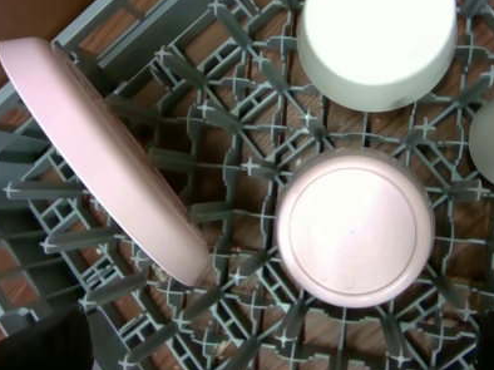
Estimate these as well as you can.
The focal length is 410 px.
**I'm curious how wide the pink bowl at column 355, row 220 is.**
around 3.9 inches

